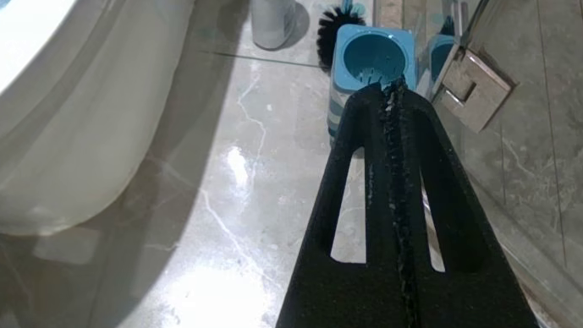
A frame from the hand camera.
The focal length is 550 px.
> farther from camera: the spot at (292, 82) than the spot at (349, 45)? Yes or no?
yes
> Which of the two, the spot at (100, 92) or the spot at (244, 200), is further from the camera?
the spot at (244, 200)
> Estimate the distance from the camera to the spot at (117, 262). Round it. Spell it out.
seventy-three centimetres
> What's the depth of the spot at (173, 183) in this frame? Round it. Spell it out.
seventy-seven centimetres
> From where this photo was taken, how far away is the spot at (105, 287)? Round it. Spell it out.
seventy-one centimetres
> Distance, the spot at (105, 287) to the spot at (173, 183)? Round it. Spell it out.
sixteen centimetres
> Now find how far the spot at (117, 262) is from the spot at (292, 82). Round it. Spell it out.
thirty-six centimetres
